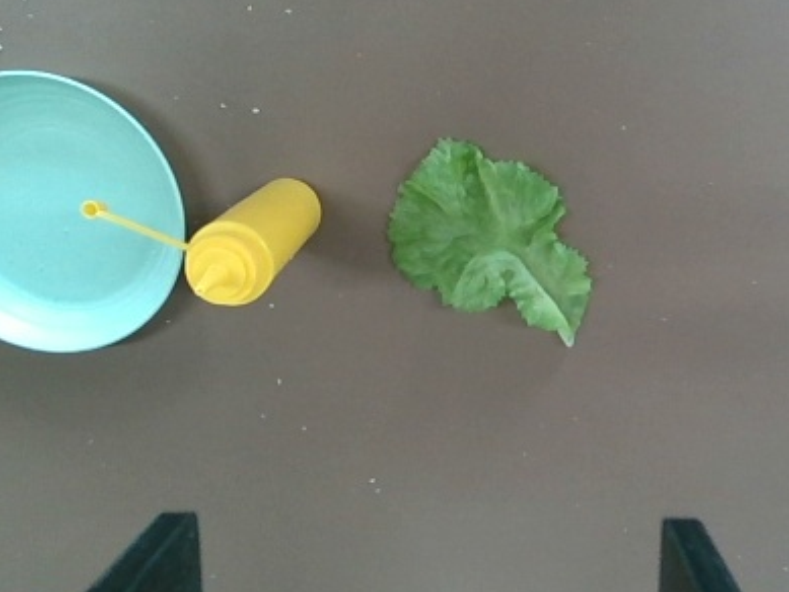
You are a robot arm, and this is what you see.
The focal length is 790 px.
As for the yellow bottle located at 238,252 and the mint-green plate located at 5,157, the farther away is the mint-green plate.
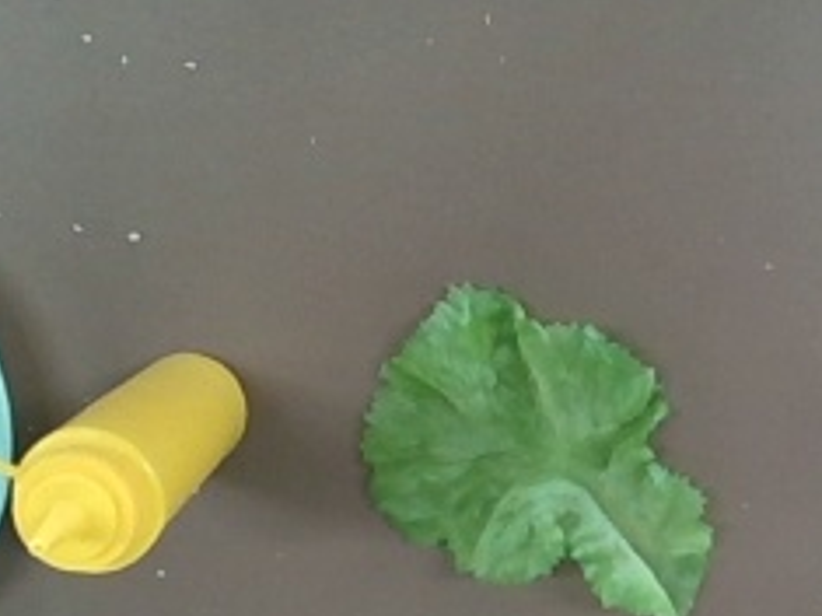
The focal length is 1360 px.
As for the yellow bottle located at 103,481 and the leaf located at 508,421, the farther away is the leaf.
